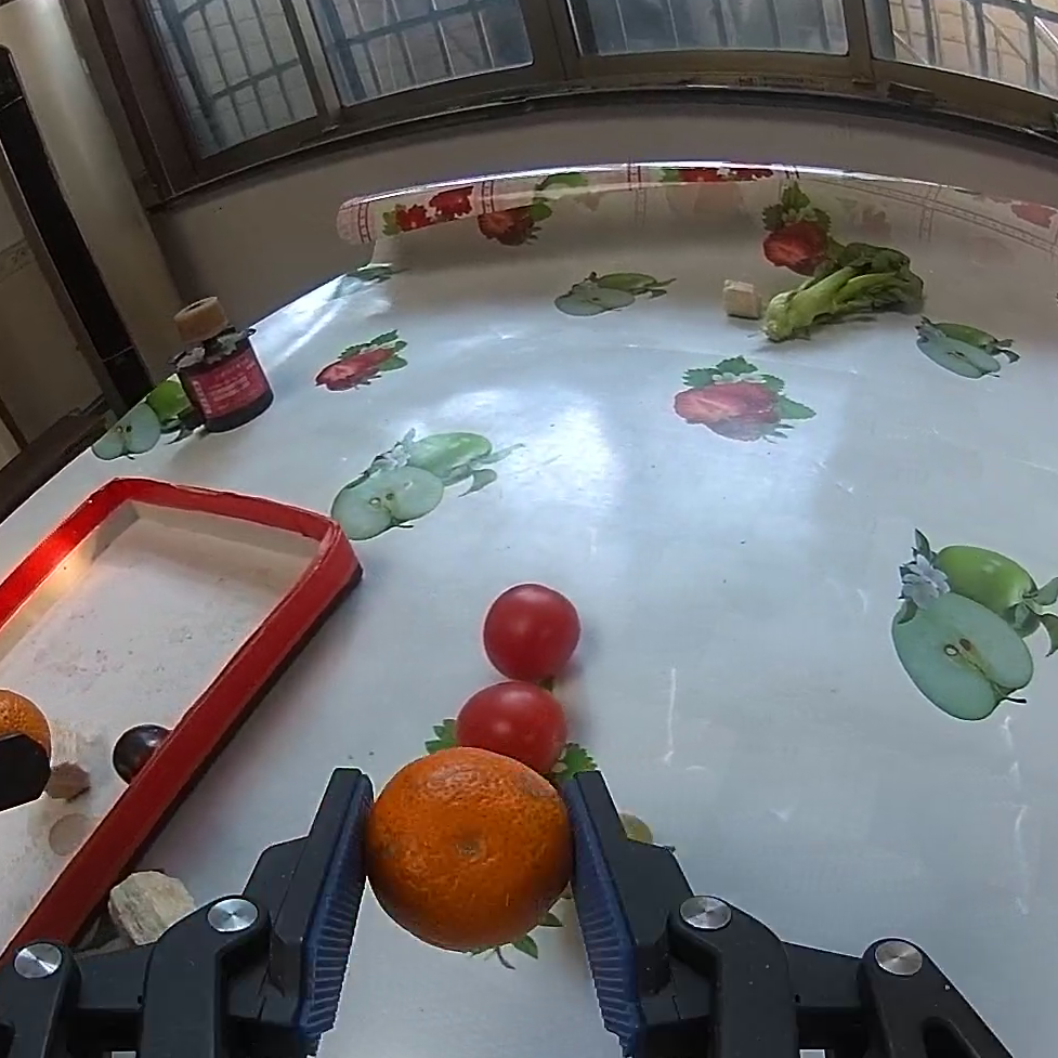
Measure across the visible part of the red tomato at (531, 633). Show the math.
Actual size ≈ 3.0 cm
Edges: (487, 614), (571, 651)
Size in the image = √((571 - 487)² + (651 - 614)²) = 92 px
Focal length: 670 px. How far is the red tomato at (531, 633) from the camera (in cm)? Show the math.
Depth = focal length · actual size / size in the image = 670 · 3.0 / 92 = 21.8 cm
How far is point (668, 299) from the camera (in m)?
0.432
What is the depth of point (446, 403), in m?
0.382
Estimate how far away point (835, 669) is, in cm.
20.2
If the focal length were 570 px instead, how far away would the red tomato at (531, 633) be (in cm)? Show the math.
Depth = focal length · actual size / size in the image = 570 · 3.0 / 92 = 18.6 cm
